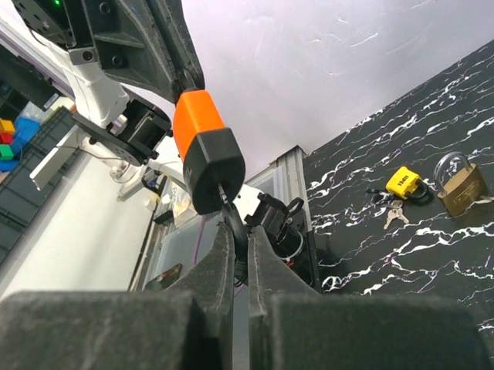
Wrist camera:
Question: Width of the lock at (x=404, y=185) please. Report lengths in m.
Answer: 0.059m

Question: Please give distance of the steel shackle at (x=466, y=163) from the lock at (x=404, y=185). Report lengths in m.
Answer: 0.107m

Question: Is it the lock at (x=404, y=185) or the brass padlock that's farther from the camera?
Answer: the lock

